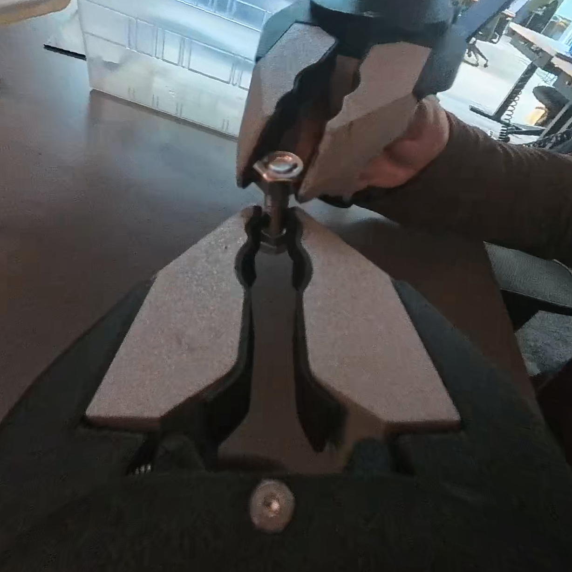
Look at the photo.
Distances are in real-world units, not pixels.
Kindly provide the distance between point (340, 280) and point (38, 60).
Approx. 414 mm.

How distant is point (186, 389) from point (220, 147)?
Approx. 311 mm.

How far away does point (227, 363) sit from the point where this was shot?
Approx. 76 mm.

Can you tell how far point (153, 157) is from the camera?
Approx. 297 mm.

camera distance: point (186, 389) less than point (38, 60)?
Yes.

